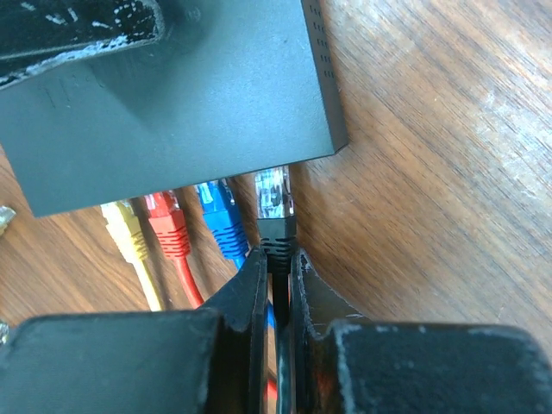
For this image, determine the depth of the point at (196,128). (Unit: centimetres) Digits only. 11.9
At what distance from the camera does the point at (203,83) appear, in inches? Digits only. 4.4
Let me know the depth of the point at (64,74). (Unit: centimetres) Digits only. 13.2
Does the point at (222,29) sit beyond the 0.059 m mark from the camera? yes
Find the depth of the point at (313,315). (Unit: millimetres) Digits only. 77
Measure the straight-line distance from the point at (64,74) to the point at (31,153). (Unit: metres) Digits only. 0.047
